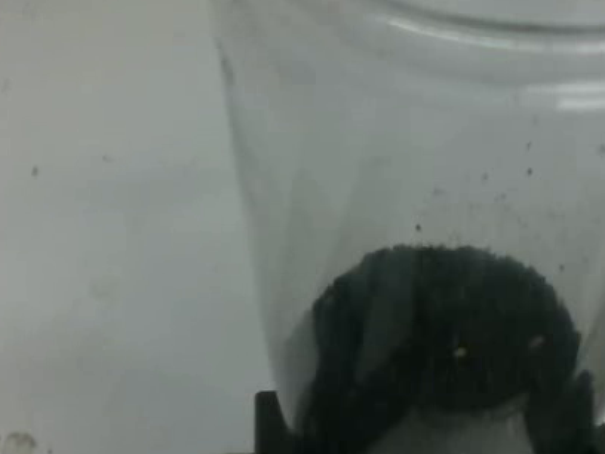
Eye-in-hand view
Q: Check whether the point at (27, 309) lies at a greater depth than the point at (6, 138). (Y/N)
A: N
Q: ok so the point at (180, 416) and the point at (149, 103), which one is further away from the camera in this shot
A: the point at (149, 103)
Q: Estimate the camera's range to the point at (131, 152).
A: roughly 383 mm
